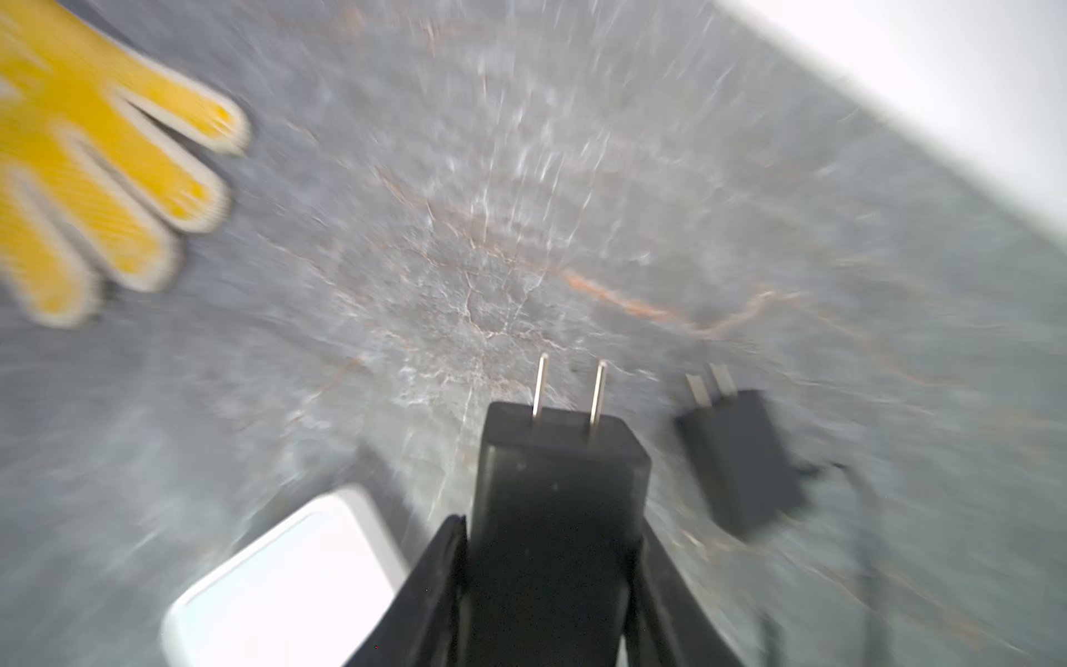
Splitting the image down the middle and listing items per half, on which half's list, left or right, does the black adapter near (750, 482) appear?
right

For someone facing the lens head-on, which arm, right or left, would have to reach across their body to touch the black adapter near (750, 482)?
right

